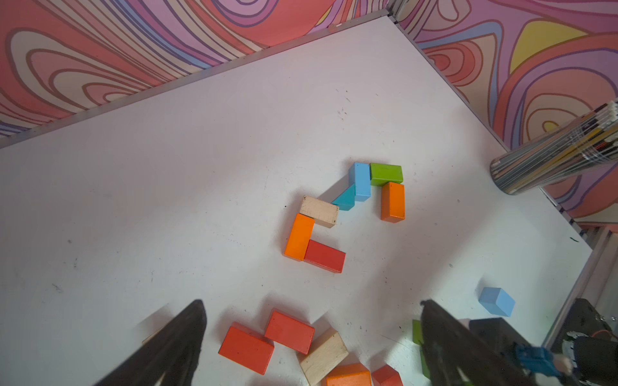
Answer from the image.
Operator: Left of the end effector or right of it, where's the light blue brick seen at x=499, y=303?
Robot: My answer: right.
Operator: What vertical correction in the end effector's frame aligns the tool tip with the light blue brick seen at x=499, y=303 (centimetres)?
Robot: It's 21.8 cm down in the gripper's frame.
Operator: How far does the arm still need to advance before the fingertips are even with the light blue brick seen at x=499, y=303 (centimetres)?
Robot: Something like 16.6 cm.
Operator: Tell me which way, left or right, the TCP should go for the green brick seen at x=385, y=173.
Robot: Right.
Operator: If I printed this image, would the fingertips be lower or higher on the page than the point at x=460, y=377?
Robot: The fingertips are higher in the image.
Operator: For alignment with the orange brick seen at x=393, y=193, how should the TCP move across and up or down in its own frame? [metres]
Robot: Move 0.143 m right and 0.085 m down.
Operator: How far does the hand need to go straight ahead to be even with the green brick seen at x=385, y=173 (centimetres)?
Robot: Still 28.8 cm.
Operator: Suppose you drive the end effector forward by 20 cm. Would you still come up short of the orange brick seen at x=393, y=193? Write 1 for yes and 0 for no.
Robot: 1
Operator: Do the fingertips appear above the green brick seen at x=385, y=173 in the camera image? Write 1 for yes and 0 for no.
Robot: 0.
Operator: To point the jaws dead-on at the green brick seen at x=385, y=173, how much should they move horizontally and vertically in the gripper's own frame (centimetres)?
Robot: Move 13.2 cm right and 6.0 cm down.
